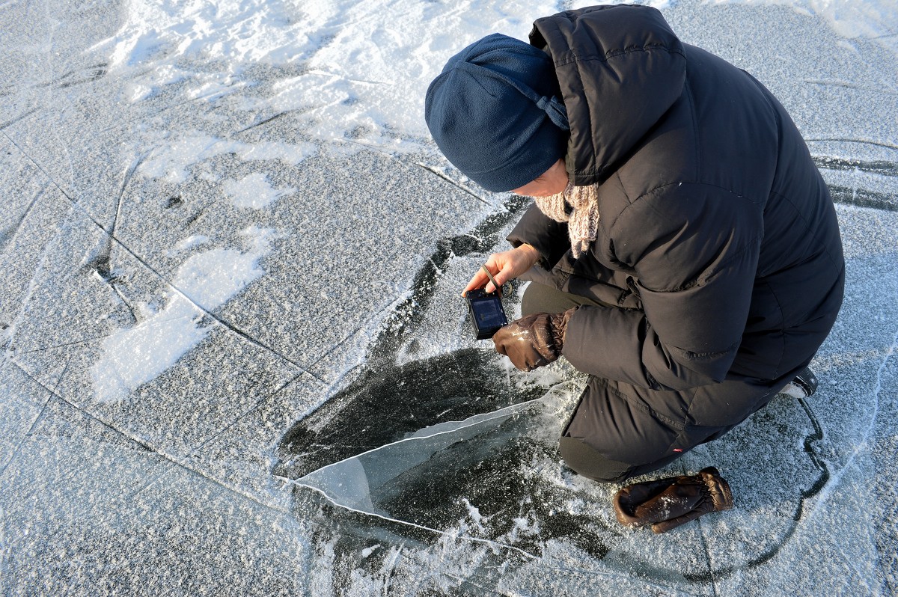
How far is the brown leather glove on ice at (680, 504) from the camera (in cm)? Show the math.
Edge pixels: (616, 516), (730, 490)
Physical size ≈ 35.3 cm
Apparent size = sqrt((730 - 616)^2 + (516 - 490)^2) = 117 px
Focal length ≈ 570 px
Depth = focal length * physical size / apparent size = 570 * 35.3 / 117 = 172.0 cm
